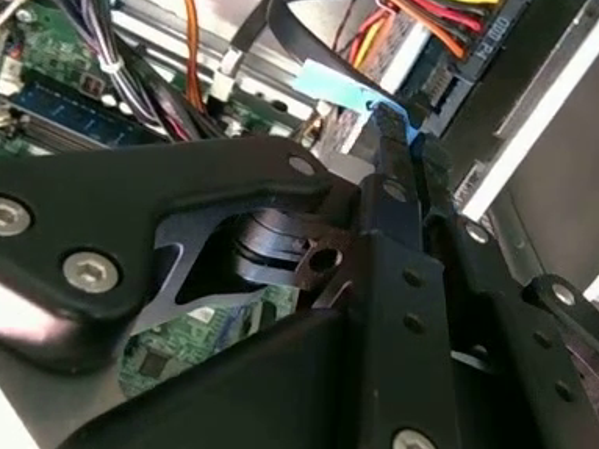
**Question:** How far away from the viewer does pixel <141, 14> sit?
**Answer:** Depth: 304 mm.

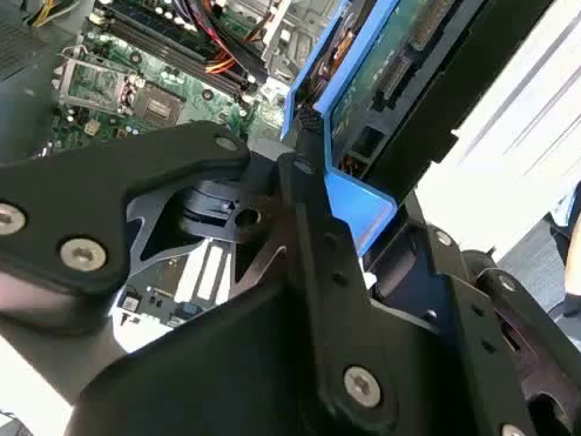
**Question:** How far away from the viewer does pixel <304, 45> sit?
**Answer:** Depth: 426 mm.

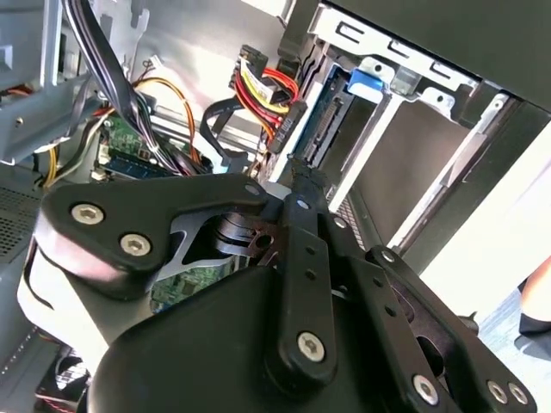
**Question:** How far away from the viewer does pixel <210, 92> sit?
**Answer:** Depth: 320 mm.

